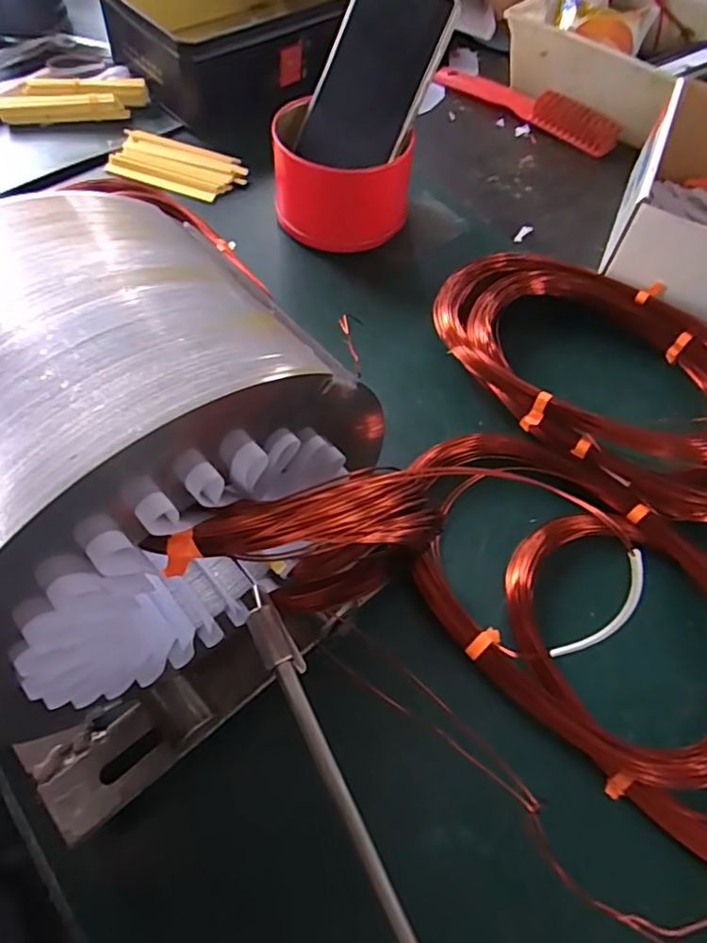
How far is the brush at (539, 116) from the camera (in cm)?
54.8
